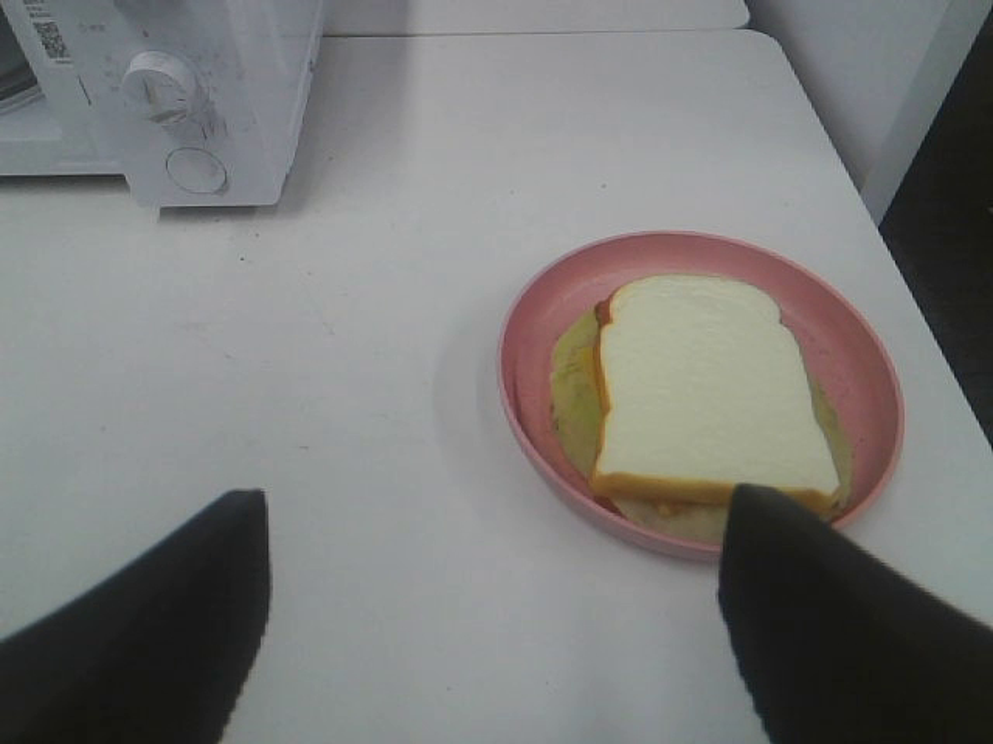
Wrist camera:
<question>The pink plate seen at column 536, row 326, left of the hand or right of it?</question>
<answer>right</answer>
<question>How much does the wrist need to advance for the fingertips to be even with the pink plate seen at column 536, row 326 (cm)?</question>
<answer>31.5 cm</answer>
